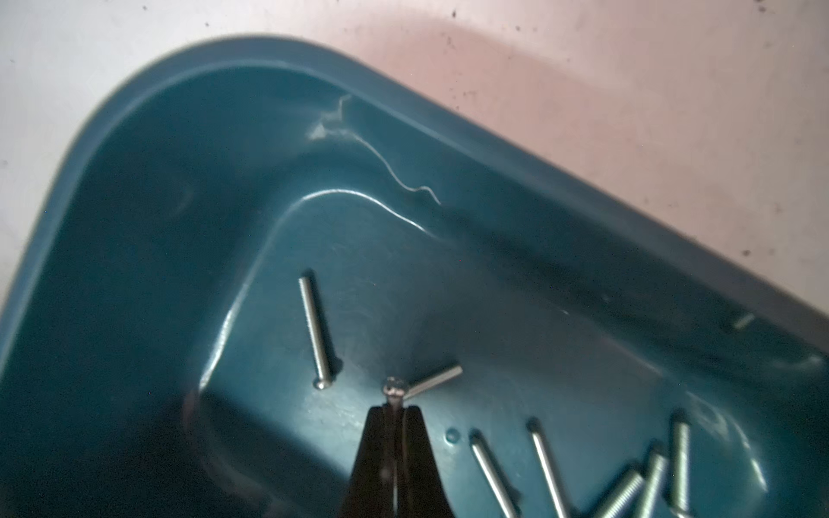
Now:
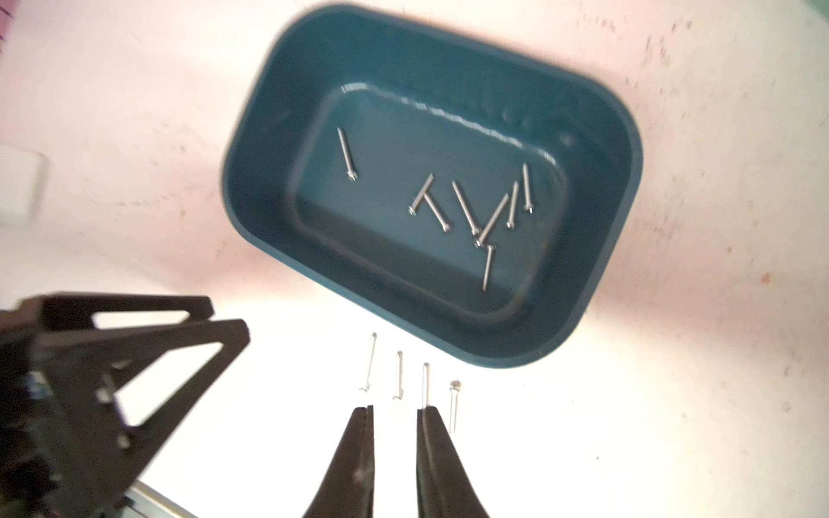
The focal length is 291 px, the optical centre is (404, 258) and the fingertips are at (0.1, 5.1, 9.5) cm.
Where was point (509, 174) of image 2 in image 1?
[642, 427]
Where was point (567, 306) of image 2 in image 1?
out of view
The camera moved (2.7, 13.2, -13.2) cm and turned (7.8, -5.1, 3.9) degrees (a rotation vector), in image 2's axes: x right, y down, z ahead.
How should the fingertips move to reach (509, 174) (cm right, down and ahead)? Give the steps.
Match in image 1: (642, 427)
Lens distortion: small
Corrected for the turn = (642, 427) rotated by (-7.8, 5.1, -3.9) degrees = (731, 482)
Parallax in y = 482 − 174 = 308 px
Pixels from centre = 482 − 258 = 224 px
Depth = (focal length × move down − pixels from centre × move ahead) / parallax = (291 × 13.2 − 224 × (-13.2)) / 308 = (3841.2 − (-2956.8)) / 308 = 6798 / 308 = 22.1 cm
Right of the camera ≈ 8.0 cm
Down from the camera ≈ -6.0 cm
Offset = (right, down, depth) − fingertips = (8.0, -6.0, 22.1) − (0.1, 5.1, 9.5) = (7.9, -11.1, 12.6) cm
Between the fingers? no
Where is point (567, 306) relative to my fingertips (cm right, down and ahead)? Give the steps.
Match in image 1: out of view, so can't triangulate
Estimated depth ≈ 16.3 cm
Right of the camera ≈ 9.2 cm
Down from the camera ≈ 2.5 cm
Offset = (right, down, depth) − fingertips = (9.2, 2.5, 16.3) − (0.1, 5.1, 9.5) = (9.1, -2.6, 6.8) cm
Between the fingers? no
